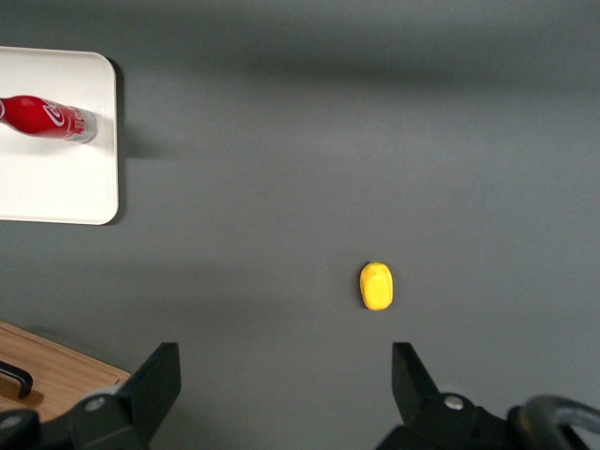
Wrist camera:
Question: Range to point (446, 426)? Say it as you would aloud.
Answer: Nine centimetres.

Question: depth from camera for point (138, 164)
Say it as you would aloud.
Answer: Fifty-seven centimetres.

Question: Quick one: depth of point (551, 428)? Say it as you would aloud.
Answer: Eight centimetres.

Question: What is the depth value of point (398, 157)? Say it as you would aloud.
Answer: Fifty-eight centimetres.

